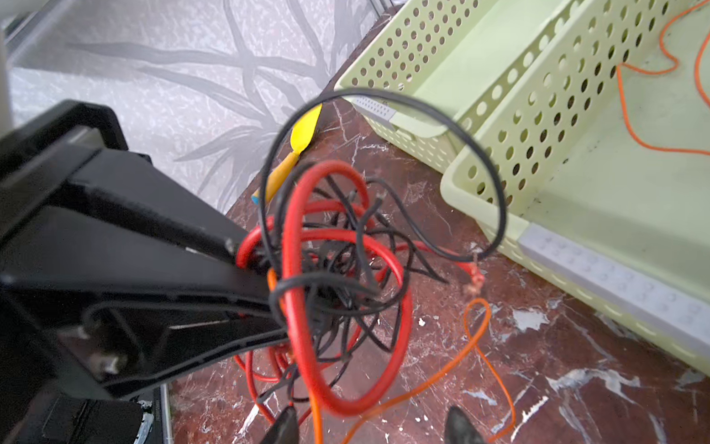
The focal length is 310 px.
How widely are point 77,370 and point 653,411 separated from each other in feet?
0.787

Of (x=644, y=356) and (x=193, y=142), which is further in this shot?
(x=193, y=142)

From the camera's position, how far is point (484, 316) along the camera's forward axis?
0.216 m

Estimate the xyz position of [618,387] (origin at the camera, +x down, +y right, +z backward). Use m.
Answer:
(0.083, 0.141, -0.154)

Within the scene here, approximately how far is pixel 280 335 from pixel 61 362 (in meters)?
0.059

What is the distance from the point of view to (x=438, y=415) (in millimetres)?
200

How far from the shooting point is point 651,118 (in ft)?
0.703

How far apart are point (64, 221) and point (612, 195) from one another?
276mm

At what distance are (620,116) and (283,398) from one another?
14.17 inches

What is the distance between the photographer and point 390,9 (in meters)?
0.641

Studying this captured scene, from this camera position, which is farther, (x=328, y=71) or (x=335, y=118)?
(x=328, y=71)

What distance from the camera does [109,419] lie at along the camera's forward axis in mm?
355

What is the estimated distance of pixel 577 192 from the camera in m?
0.219

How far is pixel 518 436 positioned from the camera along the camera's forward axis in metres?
0.168

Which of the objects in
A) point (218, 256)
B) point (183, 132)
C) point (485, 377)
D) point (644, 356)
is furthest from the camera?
point (183, 132)

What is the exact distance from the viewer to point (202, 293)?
0.083 m

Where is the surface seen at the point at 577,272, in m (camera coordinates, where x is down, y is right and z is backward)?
(0.020, 0.091, -0.121)

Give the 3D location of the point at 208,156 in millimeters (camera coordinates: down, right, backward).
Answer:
(-118, -289, -635)

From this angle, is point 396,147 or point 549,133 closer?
point 549,133

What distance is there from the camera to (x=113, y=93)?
0.536 metres

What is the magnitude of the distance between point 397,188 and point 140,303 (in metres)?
0.291

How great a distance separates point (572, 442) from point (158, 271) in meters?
0.207

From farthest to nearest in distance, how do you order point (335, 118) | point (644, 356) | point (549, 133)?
point (335, 118) > point (549, 133) > point (644, 356)
